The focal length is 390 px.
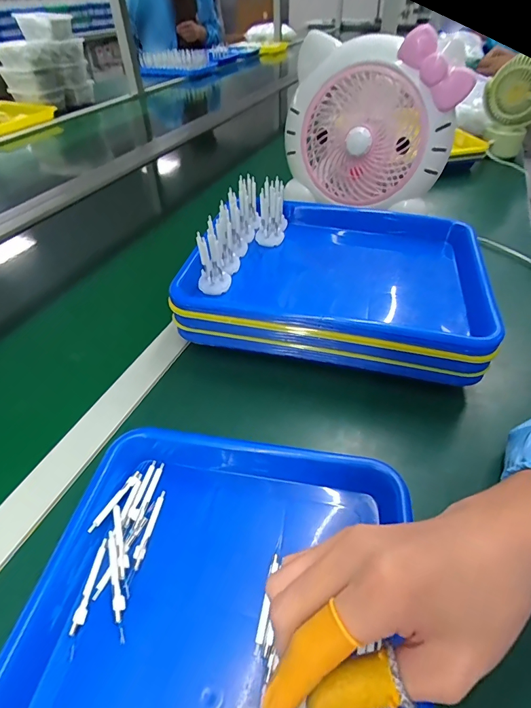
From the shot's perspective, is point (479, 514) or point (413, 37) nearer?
point (479, 514)

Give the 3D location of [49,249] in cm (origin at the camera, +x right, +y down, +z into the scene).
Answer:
(-111.4, -54.2, 202.2)

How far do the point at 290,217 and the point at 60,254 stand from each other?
1853mm

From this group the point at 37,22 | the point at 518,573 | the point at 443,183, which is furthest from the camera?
the point at 37,22

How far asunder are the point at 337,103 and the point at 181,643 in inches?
25.58

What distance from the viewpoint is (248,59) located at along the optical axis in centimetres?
135.6

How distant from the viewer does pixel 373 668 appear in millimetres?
175

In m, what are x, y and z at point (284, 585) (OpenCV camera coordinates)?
(0.009, 0.117, 0.199)

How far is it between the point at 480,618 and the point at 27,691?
0.26m

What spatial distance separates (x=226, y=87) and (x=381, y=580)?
5.560 feet

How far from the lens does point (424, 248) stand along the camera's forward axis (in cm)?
51.1

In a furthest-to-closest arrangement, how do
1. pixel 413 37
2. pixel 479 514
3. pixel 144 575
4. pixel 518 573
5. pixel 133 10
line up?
1. pixel 133 10
2. pixel 413 37
3. pixel 144 575
4. pixel 479 514
5. pixel 518 573

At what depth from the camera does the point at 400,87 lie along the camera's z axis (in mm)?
501

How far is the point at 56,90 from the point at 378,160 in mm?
1035

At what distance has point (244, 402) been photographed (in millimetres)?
458

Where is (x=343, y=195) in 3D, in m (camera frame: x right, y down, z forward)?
(0.121, -0.245, 0.606)

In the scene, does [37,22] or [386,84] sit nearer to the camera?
[386,84]

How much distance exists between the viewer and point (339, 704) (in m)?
0.17

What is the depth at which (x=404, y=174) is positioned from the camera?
23.84 inches

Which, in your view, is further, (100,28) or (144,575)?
(100,28)

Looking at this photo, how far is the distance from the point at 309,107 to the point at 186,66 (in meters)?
1.07

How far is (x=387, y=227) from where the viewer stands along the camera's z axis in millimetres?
514

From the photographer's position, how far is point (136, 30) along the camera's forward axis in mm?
1564
